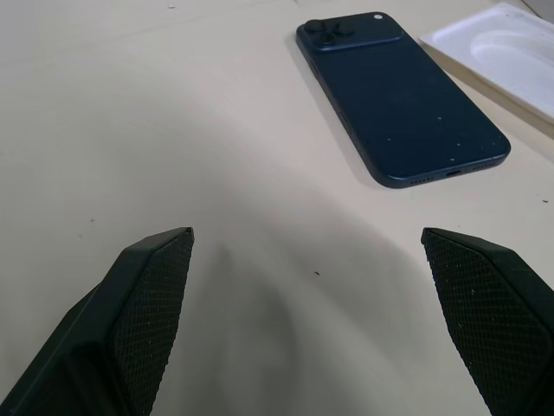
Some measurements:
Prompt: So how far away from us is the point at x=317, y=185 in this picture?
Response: Its depth is about 16.0 cm.

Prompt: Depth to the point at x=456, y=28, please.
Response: That's 23.1 cm.

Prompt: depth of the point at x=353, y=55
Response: Maybe 20.5 cm.

